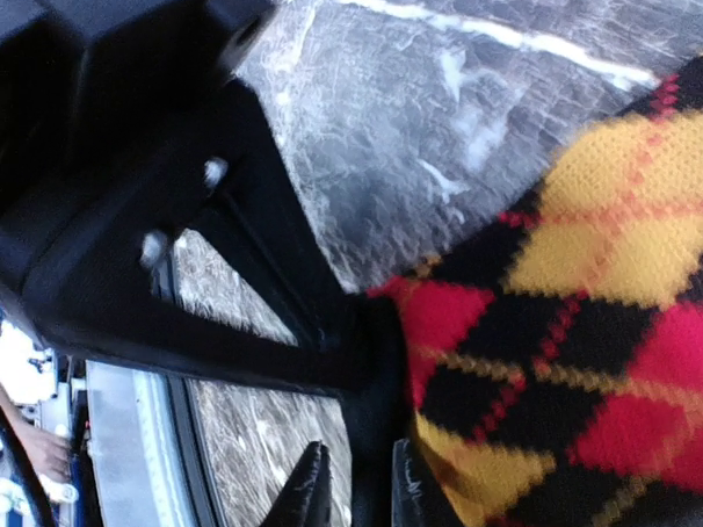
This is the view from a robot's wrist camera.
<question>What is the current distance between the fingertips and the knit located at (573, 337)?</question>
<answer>~6.0 centimeters</answer>
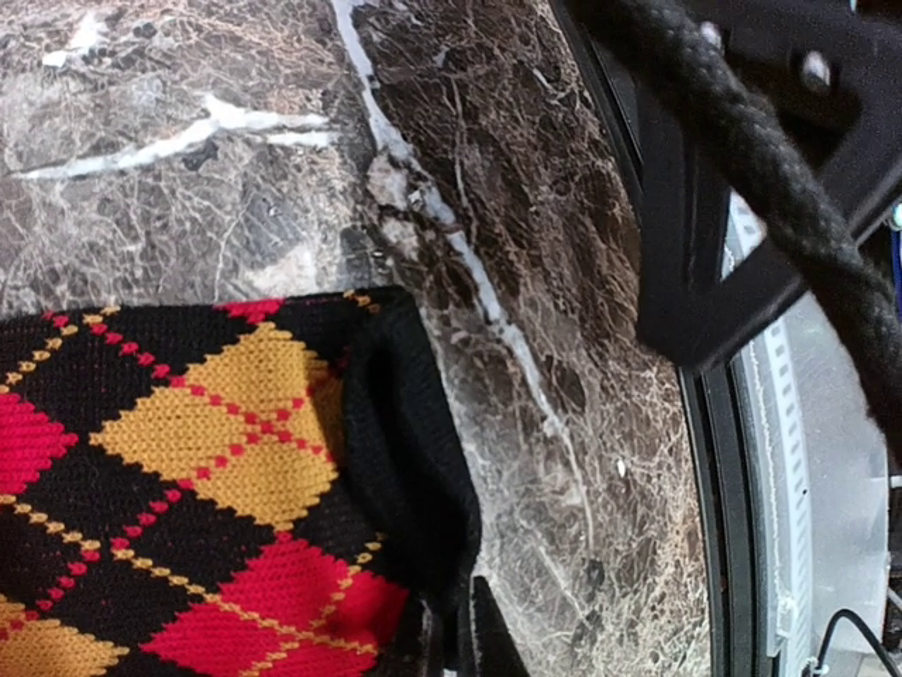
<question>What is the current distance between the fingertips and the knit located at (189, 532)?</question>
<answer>~5.4 centimeters</answer>
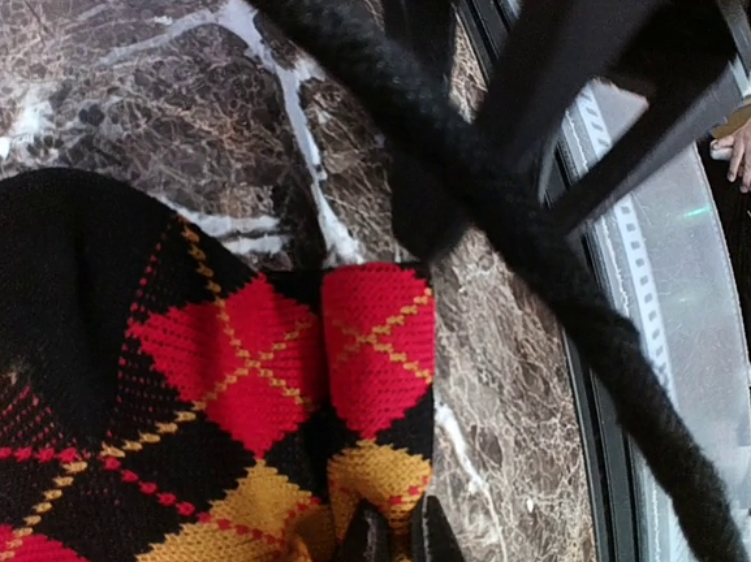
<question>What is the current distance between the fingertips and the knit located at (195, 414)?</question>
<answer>~5.2 centimeters</answer>
